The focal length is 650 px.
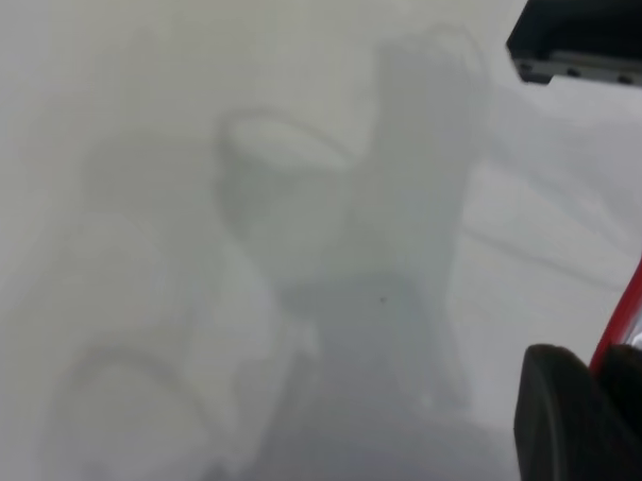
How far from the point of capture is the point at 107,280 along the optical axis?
0.231 metres

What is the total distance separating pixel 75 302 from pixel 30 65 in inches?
3.82

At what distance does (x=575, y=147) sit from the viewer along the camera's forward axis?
1.299ft

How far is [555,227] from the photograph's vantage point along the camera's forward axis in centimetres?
35.6

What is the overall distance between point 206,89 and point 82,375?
13.4 cm

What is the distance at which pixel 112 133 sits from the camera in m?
0.256

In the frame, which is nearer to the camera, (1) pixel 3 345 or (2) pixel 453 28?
(1) pixel 3 345

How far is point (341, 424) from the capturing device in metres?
0.245

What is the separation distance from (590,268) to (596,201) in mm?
51

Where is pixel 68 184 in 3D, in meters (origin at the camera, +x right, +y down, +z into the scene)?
(-0.092, -0.021, 0.241)

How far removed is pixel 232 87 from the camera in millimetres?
292

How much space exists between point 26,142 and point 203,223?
6.9 centimetres

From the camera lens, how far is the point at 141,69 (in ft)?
0.902

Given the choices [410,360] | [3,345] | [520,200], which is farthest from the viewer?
[520,200]

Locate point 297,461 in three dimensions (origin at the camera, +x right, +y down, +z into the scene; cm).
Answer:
(-0.9, 7.9, 23.2)

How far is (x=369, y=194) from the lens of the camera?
0.301m

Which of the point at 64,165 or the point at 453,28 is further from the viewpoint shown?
the point at 453,28

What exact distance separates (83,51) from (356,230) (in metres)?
0.134

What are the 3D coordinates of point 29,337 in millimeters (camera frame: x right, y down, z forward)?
(-94, 31, 214)

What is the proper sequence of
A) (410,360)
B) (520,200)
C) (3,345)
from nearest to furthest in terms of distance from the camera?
(3,345), (410,360), (520,200)

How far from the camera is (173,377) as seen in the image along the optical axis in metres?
0.224

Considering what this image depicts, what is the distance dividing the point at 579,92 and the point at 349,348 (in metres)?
0.263
